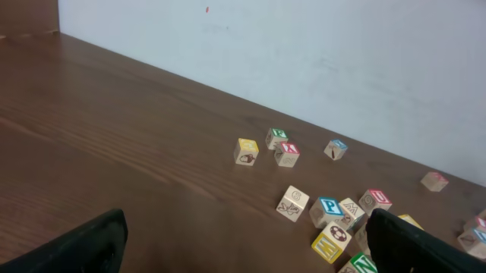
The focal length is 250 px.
Q1. Suppose the camera were aimed squarely at the blue-faced cube at <326, 211>. Which way, left or right, should it pan to center the pale yellow-faced cube at <245, 154>?
A1. left

Q2. Sweeping your eyes left to right across the picture, which one do you see second, the pale yellow-faced cube at <245, 154> or the blue-faced cube at <326, 211>?
A2. the blue-faced cube

